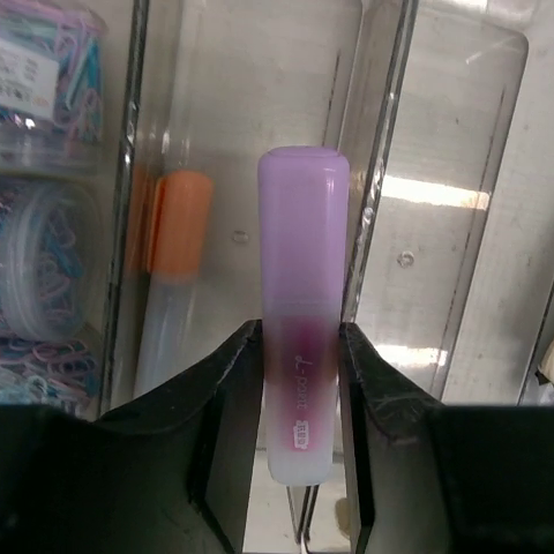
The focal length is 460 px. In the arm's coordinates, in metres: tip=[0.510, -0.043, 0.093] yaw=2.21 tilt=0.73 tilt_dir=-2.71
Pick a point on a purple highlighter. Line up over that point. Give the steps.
Purple highlighter: pixel (301, 290)
Going straight down, the gripper lands at: (301, 332)
Error right in the picture ≈ -0.003 m
Error up in the picture ≈ 0.019 m
Picture right, in the arm's axes = (cos(yaw), sin(yaw)) = (cos(2.21), sin(2.21)) = (-0.597, 0.803)
Picture up, in the arm's axes = (-sin(yaw), cos(yaw)) = (-0.803, -0.597)
Move = error right × picture right + error up × picture up = -0.003 × (-0.597, 0.803) + 0.019 × (-0.803, -0.597) = (-0.013, -0.014) m
Target = tip + move = (0.510, -0.043) + (-0.013, -0.014) = (0.497, -0.057) m
Length of the move = √((-0.013)² + (-0.014)²) = 0.019 m
Lined up already (within 0.02 m)? 0.019 < 0.02, so yes
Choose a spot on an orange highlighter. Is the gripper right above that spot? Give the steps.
Orange highlighter: pixel (171, 247)
Going straight down, the gripper lands at: (301, 332)
Error right in the picture ≈ -0.046 m
Error up in the picture ≈ 0.024 m
Picture right, in the arm's axes = (cos(yaw), sin(yaw)) = (cos(2.21), sin(2.21)) = (-0.597, 0.803)
Picture up, in the arm's axes = (-sin(yaw), cos(yaw)) = (-0.803, -0.597)
Move = error right × picture right + error up × picture up = -0.046 × (-0.597, 0.803) + 0.024 × (-0.803, -0.597) = (0.008, -0.051) m
Target = tip + move = (0.510, -0.043) + (0.008, -0.051) = (0.518, -0.094) m
Length of the move = √(0.008² + (-0.051)²) = 0.052 m
Lined up (within 0.02 m)? 0.052 ≥ 0.02, so no
